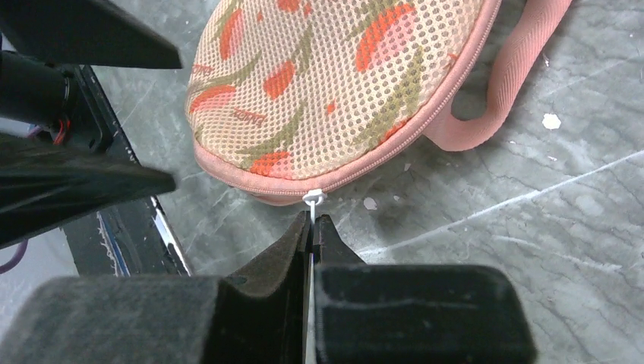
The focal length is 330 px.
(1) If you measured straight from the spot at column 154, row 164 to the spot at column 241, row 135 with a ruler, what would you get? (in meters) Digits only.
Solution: 0.160
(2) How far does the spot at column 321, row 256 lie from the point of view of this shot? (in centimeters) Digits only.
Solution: 9.2
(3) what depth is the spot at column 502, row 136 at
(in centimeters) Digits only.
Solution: 15.7
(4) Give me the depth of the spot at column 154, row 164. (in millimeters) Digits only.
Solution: 280
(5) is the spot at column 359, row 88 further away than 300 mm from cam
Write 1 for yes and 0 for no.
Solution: 0
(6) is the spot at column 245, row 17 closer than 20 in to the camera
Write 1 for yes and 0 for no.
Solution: 1
